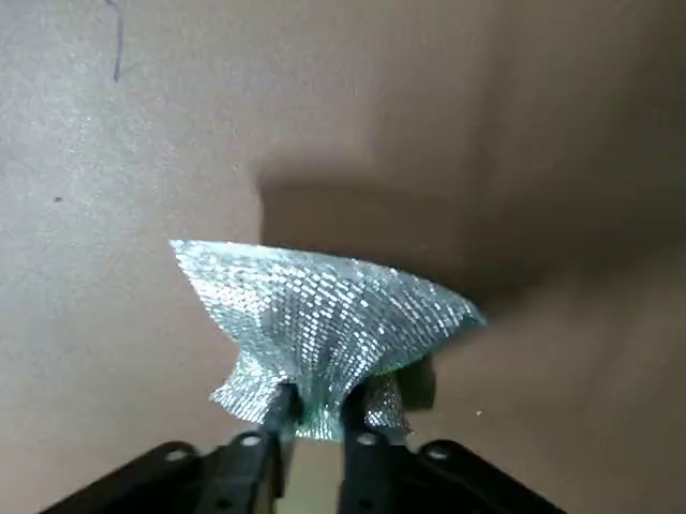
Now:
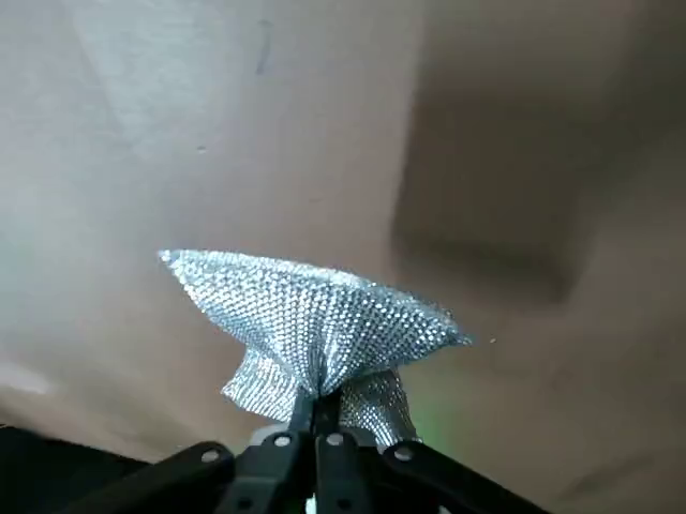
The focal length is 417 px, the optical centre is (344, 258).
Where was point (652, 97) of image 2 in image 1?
[627, 63]
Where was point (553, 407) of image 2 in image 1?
[553, 491]
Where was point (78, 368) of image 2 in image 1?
out of view
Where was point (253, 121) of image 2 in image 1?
[100, 158]
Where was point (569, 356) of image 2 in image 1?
[564, 424]
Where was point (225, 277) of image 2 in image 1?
moved
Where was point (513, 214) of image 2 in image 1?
[472, 248]
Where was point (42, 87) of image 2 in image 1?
out of view
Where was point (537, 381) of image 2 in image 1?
[529, 462]
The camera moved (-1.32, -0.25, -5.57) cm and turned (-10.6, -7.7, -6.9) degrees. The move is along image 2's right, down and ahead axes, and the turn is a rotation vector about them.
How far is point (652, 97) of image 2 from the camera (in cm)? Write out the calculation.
In image 1: (627, 63)
Lens distortion: small
With the camera's turn undone = (627, 63) rotated by (10.6, 7.7, 6.9) degrees = (792, -24)
Disparity in x = 792 - 652 = 140 px
Pixels from centre = 792 - 344 = 448 px
Depth = (focal length * move right - pixels from centre * move ahead) / disparity = (417 * (-1.32) - 448 * (-5.57)) / 140 = (-550.44 - (-2495.36)) / 140 = 1944.92 / 140 = 13.9 cm
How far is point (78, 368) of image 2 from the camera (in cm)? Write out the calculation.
In image 1: out of view, so can't triangulate
Depth ~ 51.3 cm
